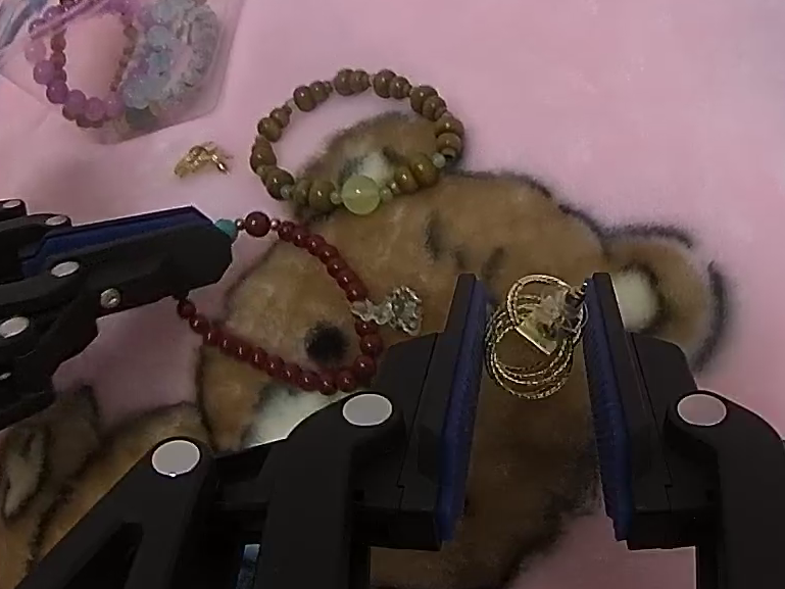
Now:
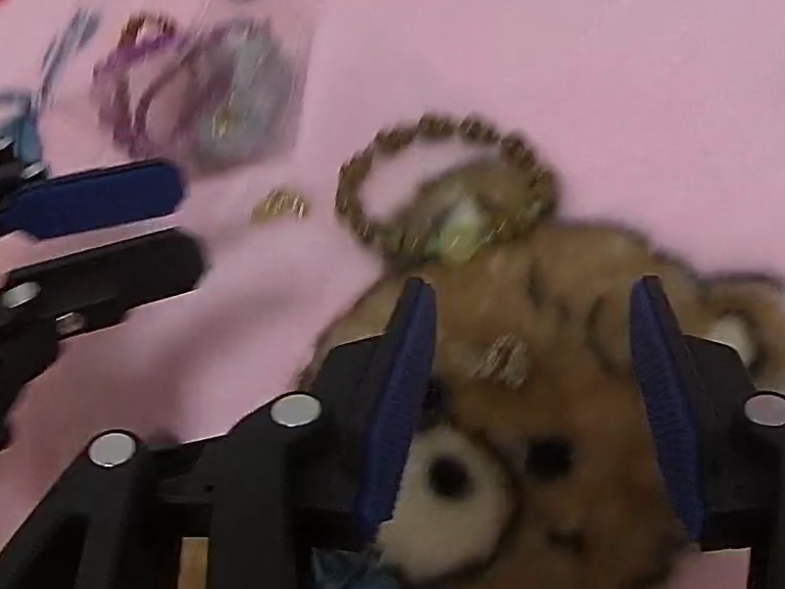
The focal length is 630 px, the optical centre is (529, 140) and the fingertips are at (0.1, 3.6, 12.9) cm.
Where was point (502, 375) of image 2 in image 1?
[397, 325]
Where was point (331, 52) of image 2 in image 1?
[260, 13]
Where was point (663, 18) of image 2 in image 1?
out of view
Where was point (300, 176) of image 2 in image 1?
[221, 132]
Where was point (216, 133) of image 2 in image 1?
[146, 91]
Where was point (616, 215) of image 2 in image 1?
[520, 167]
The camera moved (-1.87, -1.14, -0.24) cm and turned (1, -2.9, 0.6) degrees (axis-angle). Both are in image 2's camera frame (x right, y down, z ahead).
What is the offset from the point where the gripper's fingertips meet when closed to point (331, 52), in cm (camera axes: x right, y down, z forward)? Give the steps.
Same point in image 1: (260, 13)
Lens distortion: too large to triangulate
Depth ≈ 26.3 cm
Right of the camera ≈ -8.6 cm
Down from the camera ≈ -3.8 cm
From the fingertips = (right, down, depth) - fingertips = (-8.6, -3.8, 26.3) - (0.1, 3.6, 12.9) = (-8.7, -7.4, 13.4) cm
If I closed now, would that point be between the fingertips? no
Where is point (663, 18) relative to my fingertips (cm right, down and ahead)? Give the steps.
Same point in image 1: out of view, so can't triangulate
Depth ≈ 22.2 cm
Right of the camera = (x - centre x) * depth / focal length = (663 - 529) * 22.2 / 630 = 4.7 cm
Down from the camera = (y - centre y) * depth / focal length = (18 - 140) * 22.2 / 630 = -4.3 cm
From the fingertips = (right, down, depth) - fingertips = (4.7, -4.3, 22.2) - (0.1, 3.6, 12.9) = (4.6, -7.9, 9.3) cm
If I closed now, would that point be between the fingertips? no
